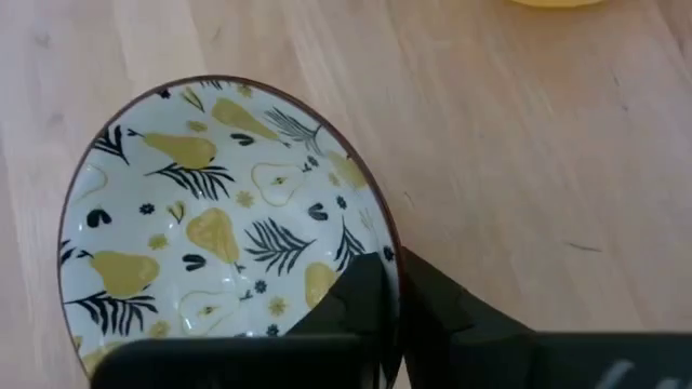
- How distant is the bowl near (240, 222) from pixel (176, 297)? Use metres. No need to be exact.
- 0.04 meters
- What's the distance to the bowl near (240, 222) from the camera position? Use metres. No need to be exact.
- 0.13 meters
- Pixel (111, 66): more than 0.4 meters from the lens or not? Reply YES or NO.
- NO
